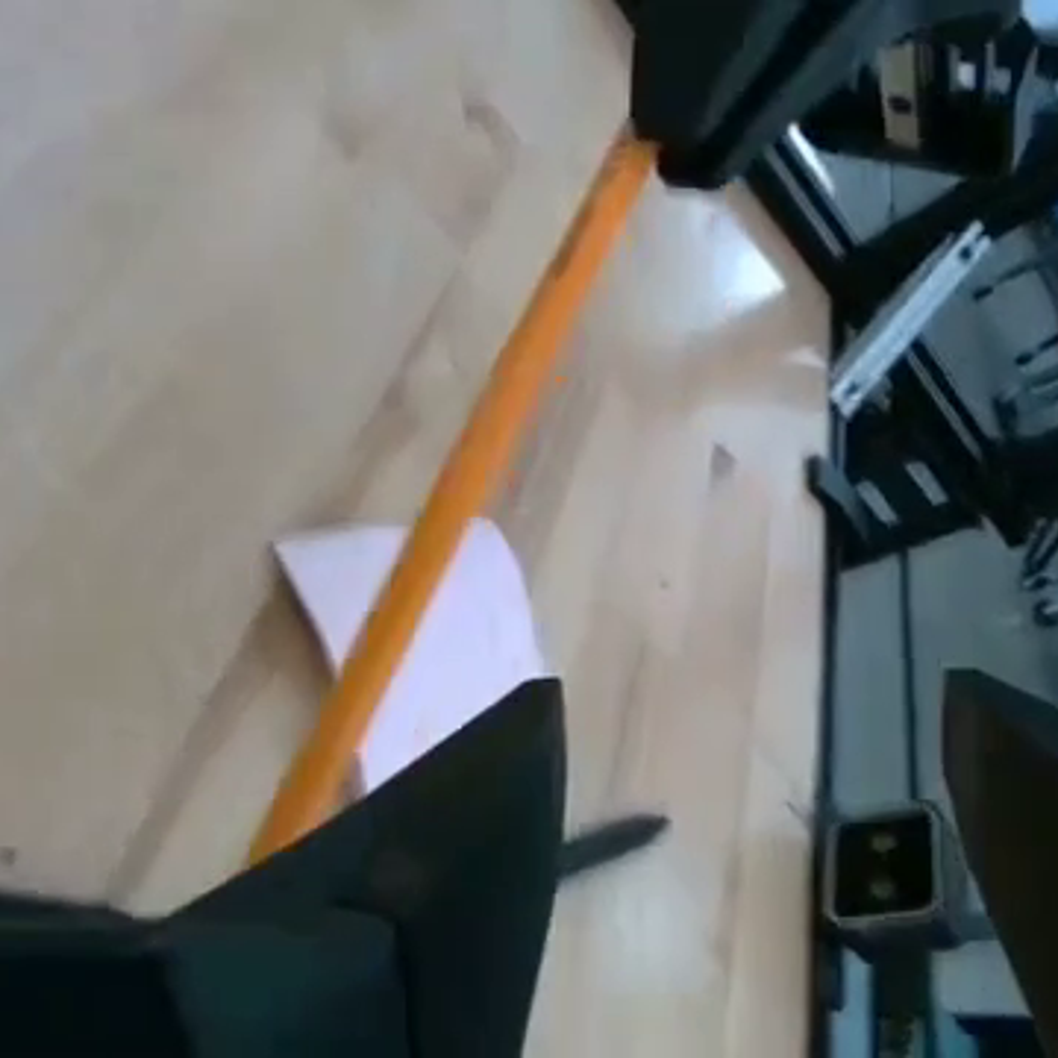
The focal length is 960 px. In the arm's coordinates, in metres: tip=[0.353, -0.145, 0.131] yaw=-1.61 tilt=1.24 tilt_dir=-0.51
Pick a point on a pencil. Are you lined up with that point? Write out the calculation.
Pencil: at (456, 504)
Going straight down, the gripper lands at: (137, 907)
Error right in the picture: about -0.019 m (measured parallel to the ground, though from here the point appears right of the landing spot)
Error up in the picture: about 0.034 m
Picture right, in the arm's axes = (cos(yaw), sin(yaw)) = (cos(-1.61), sin(-1.61)) = (-0.039, -0.999)
Picture up, in the arm's axes = (-sin(yaw), cos(yaw)) = (0.999, -0.039)
Move = error right * picture right + error up * picture up = -0.019 * (-0.039, -0.999) + 0.034 * (0.999, -0.039) = (0.035, 0.018) m
Goal = tip + move = (0.353, -0.145) + (0.035, 0.018) = (0.388, -0.127) m
Length of the move = sqrt(0.035^2 + 0.018^2) = 0.039 m
Lined up (within 0.02 m)? 0.039 >= 0.02, so no
